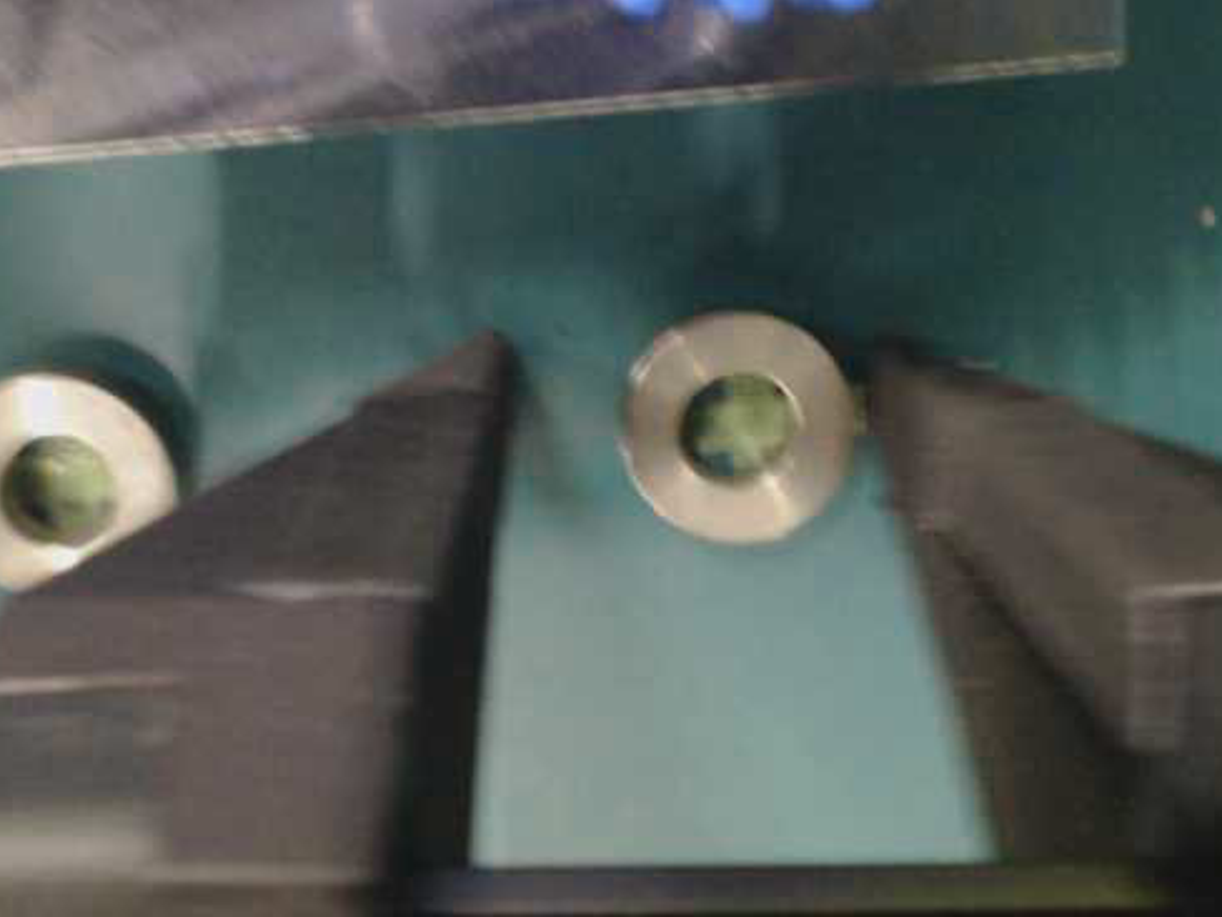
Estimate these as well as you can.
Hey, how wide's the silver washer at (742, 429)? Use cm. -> 2.4 cm, roughly.
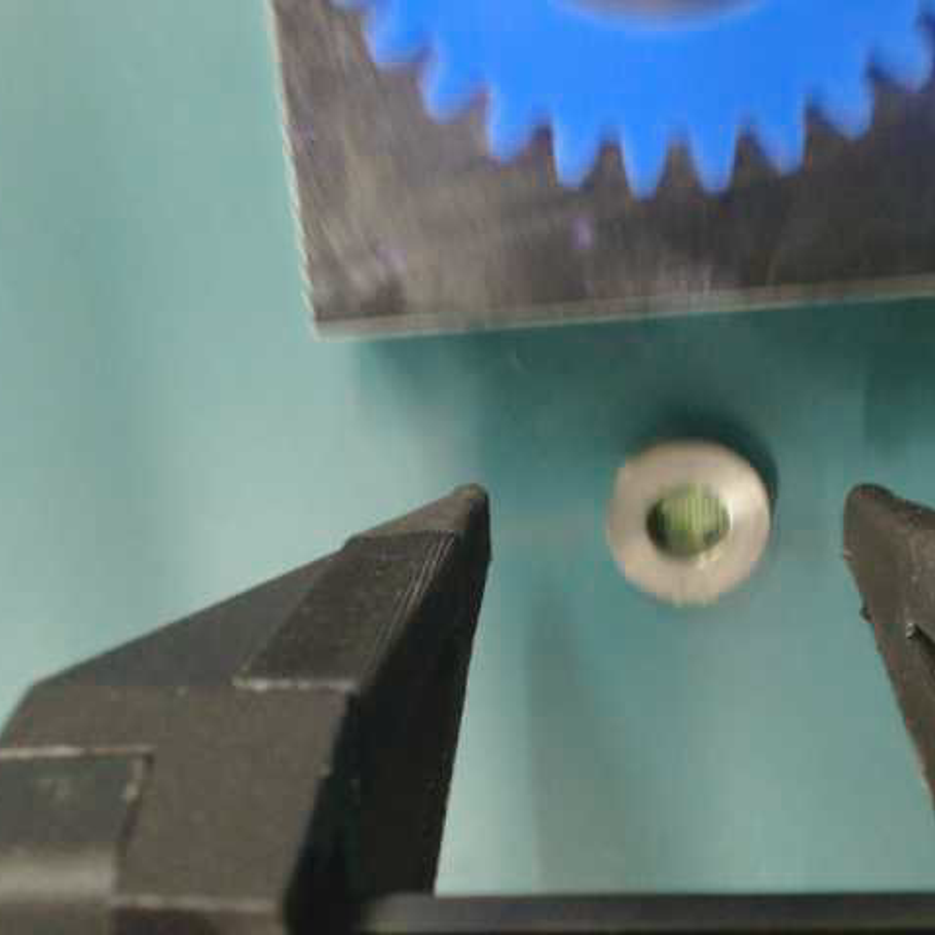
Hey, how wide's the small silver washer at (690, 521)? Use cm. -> 2.3 cm, roughly.
